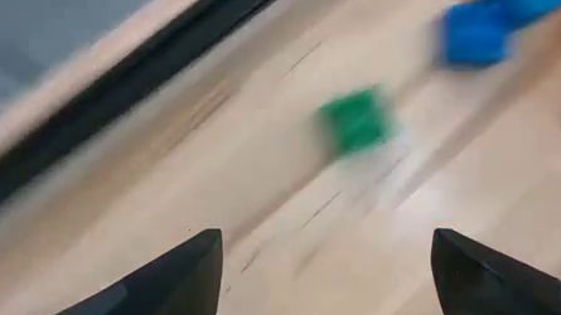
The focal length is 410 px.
Which direction, left or right, is a sideways-moving arm going if it passes over the small green cube at column 357, row 120 before the small blue block at column 474, row 28? right
If the gripper and the small blue block at column 474, row 28 were listed in the camera's left-to-right order, would the small blue block at column 474, row 28 come last? yes
